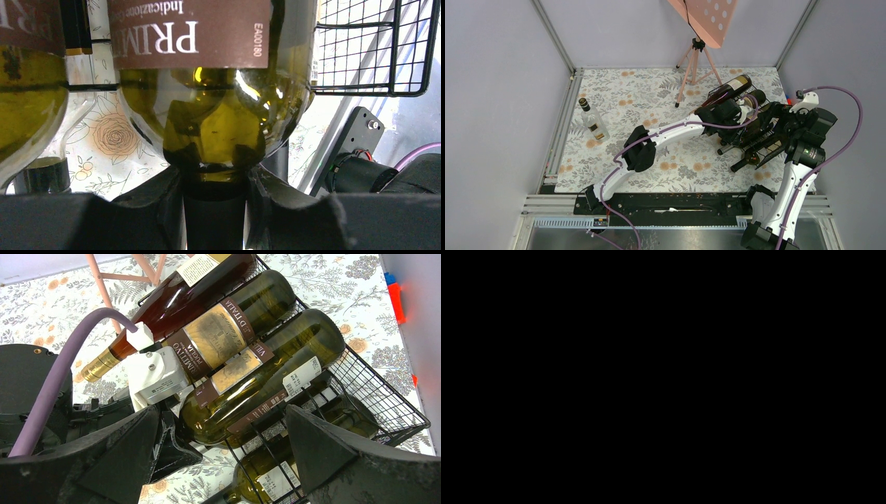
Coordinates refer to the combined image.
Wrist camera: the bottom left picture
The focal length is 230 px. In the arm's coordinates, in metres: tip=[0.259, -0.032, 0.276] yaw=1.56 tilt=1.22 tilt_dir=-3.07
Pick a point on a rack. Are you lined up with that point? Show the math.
Rack: at (380, 394)
Where the gripper would land if it went straight down: (258, 437)
Gap right in the picture ≈ 0.201 m
Gap up in the picture ≈ 0.067 m
Picture right, in the arm's axes = (cos(yaw), sin(yaw)) = (cos(1.56), sin(1.56)) = (0.011, 1.000)
Picture up, in the arm's axes = (-sin(yaw), cos(yaw)) = (-1.000, 0.011)
Move = gap right × picture right + gap up × picture up = 0.201 × (0.011, 1.000) + 0.067 × (-1.000, 0.011) = (-0.065, 0.202) m
Goal = tip + move = (0.259, -0.032) + (-0.065, 0.202) = (0.194, 0.170) m
Distance to move = √((-0.065)² + 0.202²) = 0.212 m
Lined up (within 0.02 m)? 0.212 ≥ 0.02, so no
